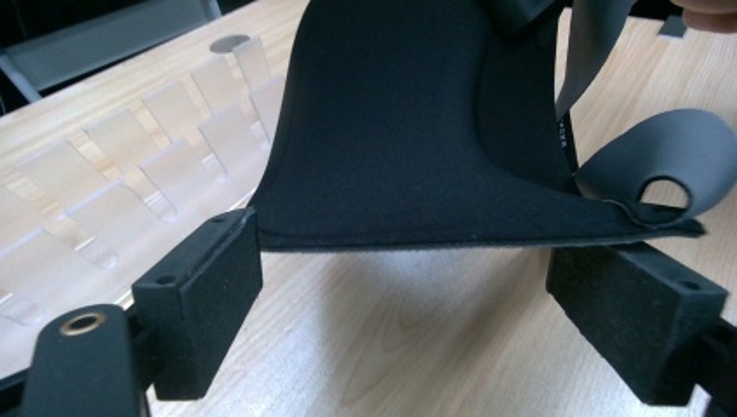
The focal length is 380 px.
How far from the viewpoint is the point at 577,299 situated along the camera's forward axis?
9.2 cm

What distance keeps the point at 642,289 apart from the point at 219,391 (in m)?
0.203

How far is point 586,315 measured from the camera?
0.089 metres

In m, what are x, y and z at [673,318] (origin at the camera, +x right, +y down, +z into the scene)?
(0.054, 0.020, 0.066)

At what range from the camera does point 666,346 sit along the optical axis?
68 millimetres

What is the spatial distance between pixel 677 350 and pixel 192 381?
0.291 ft

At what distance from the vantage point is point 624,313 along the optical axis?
7.7 centimetres

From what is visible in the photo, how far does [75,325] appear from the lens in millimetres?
61

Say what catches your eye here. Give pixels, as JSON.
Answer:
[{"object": "fabric", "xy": [409, 131]}, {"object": "grey strap", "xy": [661, 157]}]

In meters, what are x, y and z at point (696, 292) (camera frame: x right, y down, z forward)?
(0.056, 0.014, 0.064)

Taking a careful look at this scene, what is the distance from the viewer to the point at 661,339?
0.069 m

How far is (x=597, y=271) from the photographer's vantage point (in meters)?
0.085

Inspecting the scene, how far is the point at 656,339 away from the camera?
7.0 centimetres
